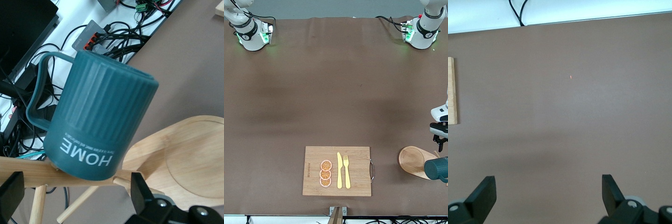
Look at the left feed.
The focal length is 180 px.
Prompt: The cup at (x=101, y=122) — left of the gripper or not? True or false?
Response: False

